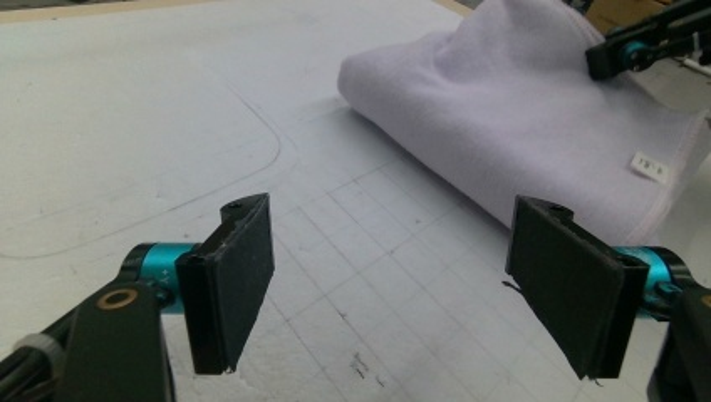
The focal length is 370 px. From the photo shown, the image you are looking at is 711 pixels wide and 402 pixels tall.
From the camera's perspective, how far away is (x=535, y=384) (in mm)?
147

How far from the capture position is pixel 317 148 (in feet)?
0.74

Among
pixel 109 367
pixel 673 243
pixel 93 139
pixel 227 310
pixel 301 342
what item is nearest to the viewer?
pixel 109 367

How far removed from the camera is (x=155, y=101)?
230mm

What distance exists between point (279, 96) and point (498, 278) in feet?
0.61

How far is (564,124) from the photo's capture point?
0.712ft

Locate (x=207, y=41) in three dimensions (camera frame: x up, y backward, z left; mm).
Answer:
(131, -296, 122)

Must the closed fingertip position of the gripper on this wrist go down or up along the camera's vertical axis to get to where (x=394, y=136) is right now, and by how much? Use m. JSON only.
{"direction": "up", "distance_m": 0.049}

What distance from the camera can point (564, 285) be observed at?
0.08m

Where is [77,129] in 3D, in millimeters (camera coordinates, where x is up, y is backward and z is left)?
(40, -202, 156)

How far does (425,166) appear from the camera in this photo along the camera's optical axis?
23.1cm

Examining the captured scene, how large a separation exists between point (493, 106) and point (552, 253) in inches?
6.10

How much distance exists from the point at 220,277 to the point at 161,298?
0.59 inches

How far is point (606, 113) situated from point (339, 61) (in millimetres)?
201

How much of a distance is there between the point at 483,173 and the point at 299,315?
12.2 cm

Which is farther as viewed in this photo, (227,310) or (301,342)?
(301,342)

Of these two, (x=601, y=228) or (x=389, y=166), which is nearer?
(x=601, y=228)

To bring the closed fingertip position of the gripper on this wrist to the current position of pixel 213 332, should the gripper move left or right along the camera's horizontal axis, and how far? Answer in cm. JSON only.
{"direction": "left", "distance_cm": 3.7}

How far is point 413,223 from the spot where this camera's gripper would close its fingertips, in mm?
86

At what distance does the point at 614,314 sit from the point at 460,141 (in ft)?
0.48

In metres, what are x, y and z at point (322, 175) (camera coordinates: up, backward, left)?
(0.015, -0.210, 0.019)

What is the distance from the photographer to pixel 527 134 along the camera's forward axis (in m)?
0.20

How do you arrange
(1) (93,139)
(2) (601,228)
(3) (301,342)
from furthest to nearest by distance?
(1) (93,139)
(2) (601,228)
(3) (301,342)

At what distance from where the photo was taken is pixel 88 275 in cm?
14.6

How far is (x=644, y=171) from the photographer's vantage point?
197 mm

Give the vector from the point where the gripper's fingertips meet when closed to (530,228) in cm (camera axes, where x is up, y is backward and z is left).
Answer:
(0.0, 1.9, -3.6)

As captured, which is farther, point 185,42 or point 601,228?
point 185,42
